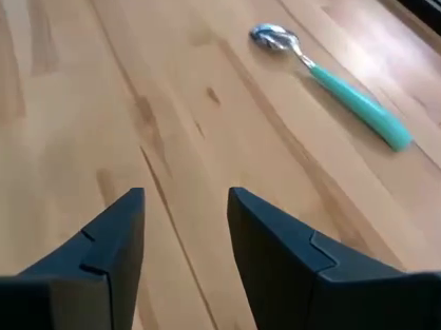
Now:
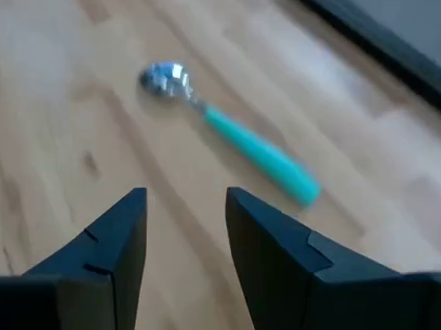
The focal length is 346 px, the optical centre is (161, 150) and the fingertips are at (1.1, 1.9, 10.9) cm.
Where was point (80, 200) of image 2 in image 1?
[207, 121]
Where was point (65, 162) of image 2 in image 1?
[190, 92]
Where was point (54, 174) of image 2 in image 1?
[181, 99]
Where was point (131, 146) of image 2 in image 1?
[246, 86]
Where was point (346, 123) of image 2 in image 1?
[431, 94]
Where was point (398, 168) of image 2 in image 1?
out of view
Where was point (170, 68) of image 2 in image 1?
[276, 29]
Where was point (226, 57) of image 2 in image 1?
[325, 27]
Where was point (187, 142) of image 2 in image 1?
[294, 89]
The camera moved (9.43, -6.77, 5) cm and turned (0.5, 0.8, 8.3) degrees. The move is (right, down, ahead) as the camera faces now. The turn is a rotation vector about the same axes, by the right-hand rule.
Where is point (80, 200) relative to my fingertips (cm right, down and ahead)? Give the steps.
In image 1: (207, 121)
Lens distortion: small
Corrected for the turn = (207, 121) rotated by (-0.5, -0.8, -8.3) degrees = (198, 118)
Disparity in x = 198 - 80 = 118 px
Pixels from centre = 198 - 161 = 37 px
Depth = (focal length * move right - pixels from centre * move ahead) / disparity = (346 * 9.43 - 37 * 5) / 118 = (3262.78 - 185) / 118 = 3077.78 / 118 = 26.1 cm
Right of the camera = (x - centre x) * depth / focal length = (80 - 161) * 26.1 / 346 = -6.1 cm
Down from the camera = (y - centre y) * depth / focal length = (200 - 150) * 26.1 / 346 = 3.8 cm
From the fingertips = (right, down, depth) - fingertips = (-6.1, 3.8, 26.1) - (1.1, 1.9, 10.9) = (-7.2, 1.9, 15.2) cm
Between the fingers? no
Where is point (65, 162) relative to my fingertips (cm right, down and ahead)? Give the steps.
In image 1: (190, 92)
Lens distortion: small
Corrected for the turn = (190, 92) rotated by (-0.5, -0.8, -8.3) degrees = (177, 92)
Disparity in x = 177 - 65 = 112 px
Pixels from centre = 177 - 161 = 16 px
Depth = (focal length * move right - pixels from centre * move ahead) / disparity = (346 * 9.43 - 16 * 5) / 112 = (3262.78 - 80) / 112 = 3182.78 / 112 = 28.4 cm
Right of the camera = (x - centre x) * depth / focal length = (65 - 161) * 28.4 / 346 = -7.9 cm
Down from the camera = (y - centre y) * depth / focal length = (162 - 150) * 28.4 / 346 = 1.0 cm
From the fingertips = (right, down, depth) - fingertips = (-7.9, 1.0, 28.4) - (1.1, 1.9, 10.9) = (-9.0, -0.9, 17.5) cm
Between the fingers? no
